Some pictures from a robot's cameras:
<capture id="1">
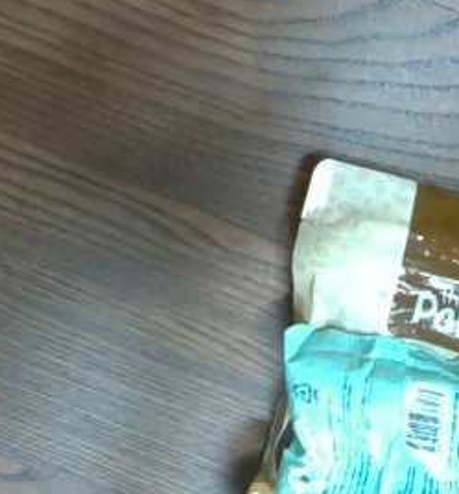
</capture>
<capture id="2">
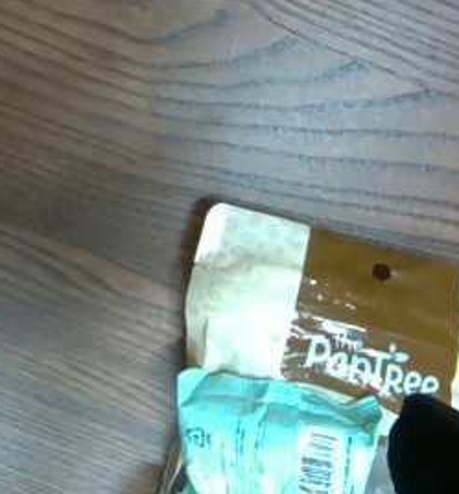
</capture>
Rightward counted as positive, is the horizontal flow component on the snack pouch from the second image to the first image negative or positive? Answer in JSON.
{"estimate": "positive"}

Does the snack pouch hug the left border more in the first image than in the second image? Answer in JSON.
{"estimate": "no"}

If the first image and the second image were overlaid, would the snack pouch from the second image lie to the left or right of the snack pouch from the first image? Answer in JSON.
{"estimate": "left"}

